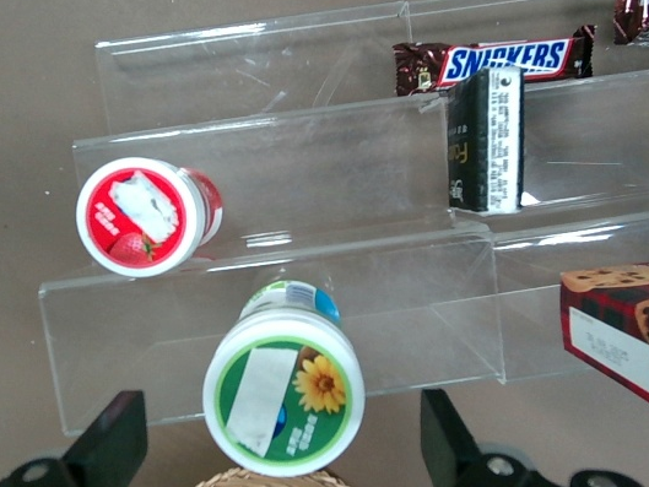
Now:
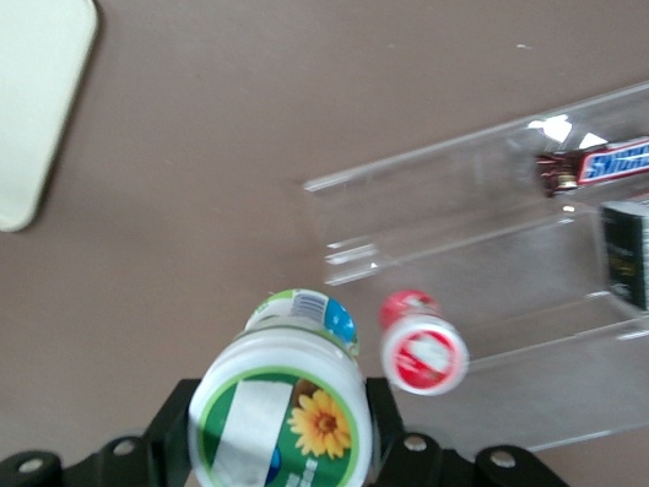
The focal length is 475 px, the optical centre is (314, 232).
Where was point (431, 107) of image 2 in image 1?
out of view
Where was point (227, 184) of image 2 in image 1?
[4, 26]
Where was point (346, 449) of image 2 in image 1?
moved
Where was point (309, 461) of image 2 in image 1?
moved
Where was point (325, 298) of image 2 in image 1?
moved
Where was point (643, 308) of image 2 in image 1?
[480, 209]
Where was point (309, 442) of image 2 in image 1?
moved
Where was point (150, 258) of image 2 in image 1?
out of view
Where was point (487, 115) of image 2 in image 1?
[348, 0]
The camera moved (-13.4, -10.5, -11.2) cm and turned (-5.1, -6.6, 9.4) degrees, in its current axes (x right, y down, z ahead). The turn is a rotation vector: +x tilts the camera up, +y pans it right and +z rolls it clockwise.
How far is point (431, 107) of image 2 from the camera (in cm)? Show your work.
In image 1: out of view, so can't triangulate
Depth by eye ~ 46.1 cm
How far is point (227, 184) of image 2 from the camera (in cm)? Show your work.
In image 1: (4, 26)
Lens distortion: small
Corrected for the turn = (4, 26) rotated by (5.1, 6.6, -9.4) degrees = (36, 39)
Shift in x = 36 - 227 = -191 px
Pixels from centre = 36 - 314 = -278 px
Depth = (focal length * move right - pixels from centre * move ahead) / shift = (475 * (-13.4) - (-278) * (-11.2)) / (-191) = (-6365 - 3113.6) / (-191) = -9478.6 / (-191) = 49.6 cm
